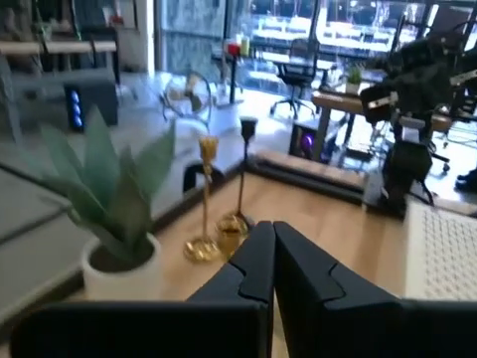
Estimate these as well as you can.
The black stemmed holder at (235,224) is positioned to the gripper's left.
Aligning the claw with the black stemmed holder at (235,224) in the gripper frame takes 0.021 meters to the left and 0.104 meters down.
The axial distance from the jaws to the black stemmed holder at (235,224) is 0.211 meters.
